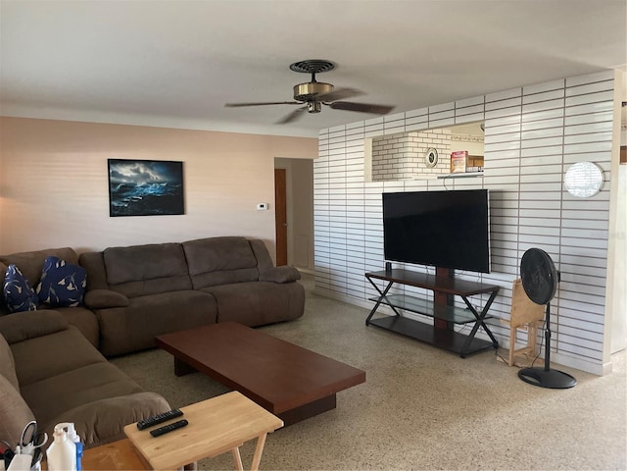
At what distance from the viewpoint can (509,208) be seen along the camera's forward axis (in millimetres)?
4055

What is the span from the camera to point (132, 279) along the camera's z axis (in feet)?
15.2

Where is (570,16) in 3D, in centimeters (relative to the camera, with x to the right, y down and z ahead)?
(131, -112, 231)

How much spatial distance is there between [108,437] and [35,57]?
2.39 meters

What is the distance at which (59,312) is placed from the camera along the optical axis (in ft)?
12.1

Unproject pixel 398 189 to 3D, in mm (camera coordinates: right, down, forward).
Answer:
(955, -514, 5098)

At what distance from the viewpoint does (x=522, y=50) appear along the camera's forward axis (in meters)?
2.85

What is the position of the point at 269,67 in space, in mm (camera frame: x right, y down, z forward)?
(-301, -1160, 3121)

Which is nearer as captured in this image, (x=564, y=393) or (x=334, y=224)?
(x=564, y=393)

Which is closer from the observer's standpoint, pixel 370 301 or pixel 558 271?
pixel 558 271

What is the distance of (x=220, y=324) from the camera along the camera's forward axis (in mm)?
3996

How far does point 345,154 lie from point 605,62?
3171mm

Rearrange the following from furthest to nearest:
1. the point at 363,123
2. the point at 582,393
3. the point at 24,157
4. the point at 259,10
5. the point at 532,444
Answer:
1. the point at 363,123
2. the point at 24,157
3. the point at 582,393
4. the point at 532,444
5. the point at 259,10

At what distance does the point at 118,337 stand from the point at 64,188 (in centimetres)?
173

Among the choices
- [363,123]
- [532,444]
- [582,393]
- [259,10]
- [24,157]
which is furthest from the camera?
[363,123]

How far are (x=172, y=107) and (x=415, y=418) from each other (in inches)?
141

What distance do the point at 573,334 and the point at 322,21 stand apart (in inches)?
122

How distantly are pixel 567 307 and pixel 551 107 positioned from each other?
1632 millimetres

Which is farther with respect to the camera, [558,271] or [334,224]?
[334,224]

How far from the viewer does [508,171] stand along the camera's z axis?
4047 millimetres

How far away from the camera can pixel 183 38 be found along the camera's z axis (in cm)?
255

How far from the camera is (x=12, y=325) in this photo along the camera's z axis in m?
3.20

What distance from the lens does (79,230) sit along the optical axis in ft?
15.5
